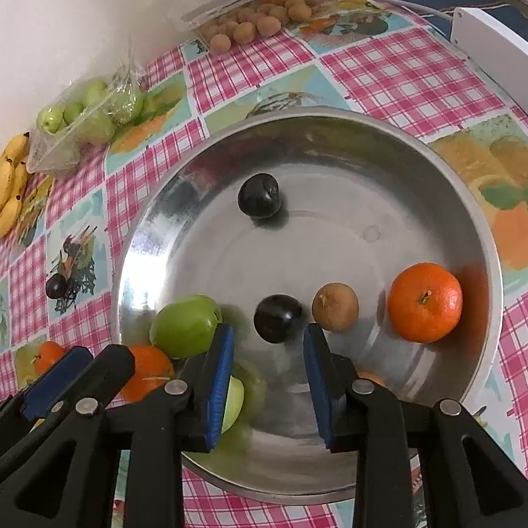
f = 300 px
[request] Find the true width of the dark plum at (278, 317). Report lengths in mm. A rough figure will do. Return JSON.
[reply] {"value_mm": 27}
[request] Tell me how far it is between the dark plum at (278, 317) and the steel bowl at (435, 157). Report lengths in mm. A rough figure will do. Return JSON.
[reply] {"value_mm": 123}
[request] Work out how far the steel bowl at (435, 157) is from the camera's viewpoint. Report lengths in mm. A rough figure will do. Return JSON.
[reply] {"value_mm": 133}
